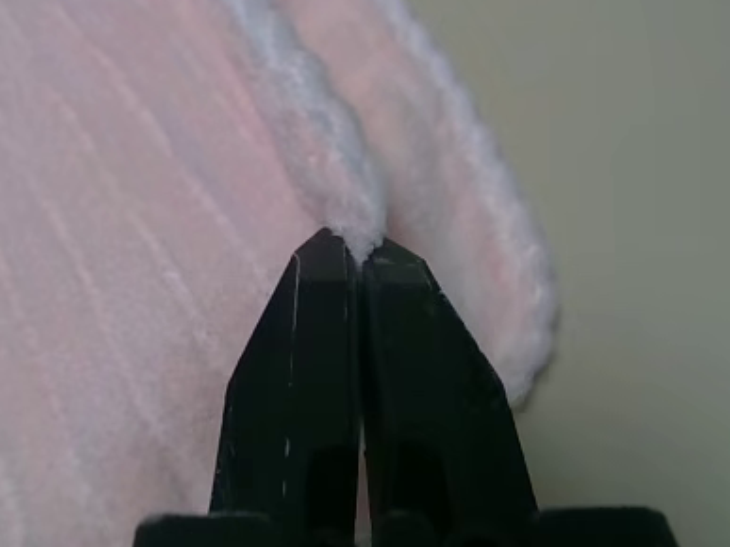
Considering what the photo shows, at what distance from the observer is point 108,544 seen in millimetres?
127

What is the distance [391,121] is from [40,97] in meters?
0.07

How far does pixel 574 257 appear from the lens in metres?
0.18

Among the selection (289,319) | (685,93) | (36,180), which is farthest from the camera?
(685,93)

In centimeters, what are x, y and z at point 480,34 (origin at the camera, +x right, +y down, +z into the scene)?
(2.9, -6.1, 18.9)

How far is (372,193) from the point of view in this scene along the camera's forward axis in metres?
0.13

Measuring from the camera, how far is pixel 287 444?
0.08 m

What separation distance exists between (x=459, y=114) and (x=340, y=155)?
0.04 metres

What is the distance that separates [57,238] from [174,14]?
2.08 inches

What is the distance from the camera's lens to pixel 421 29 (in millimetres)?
185

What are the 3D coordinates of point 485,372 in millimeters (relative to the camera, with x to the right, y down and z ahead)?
(14, 12, 93)

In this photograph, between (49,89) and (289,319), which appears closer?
(289,319)

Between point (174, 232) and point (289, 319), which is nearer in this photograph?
point (289, 319)

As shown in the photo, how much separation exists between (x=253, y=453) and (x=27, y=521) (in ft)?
0.22

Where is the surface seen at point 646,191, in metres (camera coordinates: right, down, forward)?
(0.067, -0.020, 0.185)

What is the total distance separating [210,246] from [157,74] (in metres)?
0.04

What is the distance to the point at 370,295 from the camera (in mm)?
106

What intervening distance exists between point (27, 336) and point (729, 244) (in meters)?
0.16

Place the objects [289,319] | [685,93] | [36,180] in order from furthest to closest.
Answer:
[685,93], [36,180], [289,319]

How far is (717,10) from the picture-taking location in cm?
20.7

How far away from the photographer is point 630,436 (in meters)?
0.17

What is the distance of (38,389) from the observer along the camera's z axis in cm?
13.0
